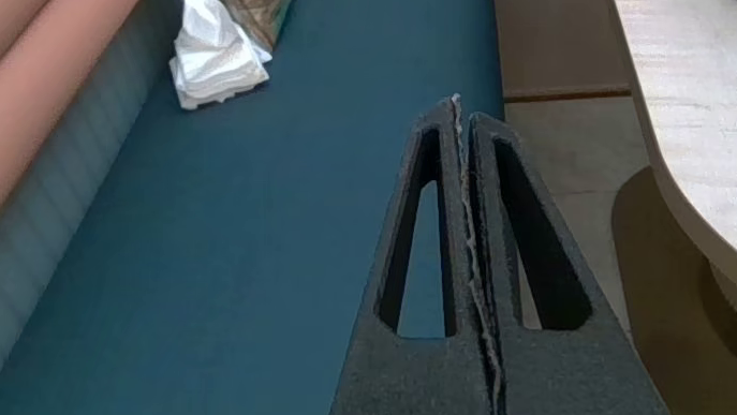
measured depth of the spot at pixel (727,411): 93.9cm
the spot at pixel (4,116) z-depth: 66.7cm
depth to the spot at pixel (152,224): 83.5cm
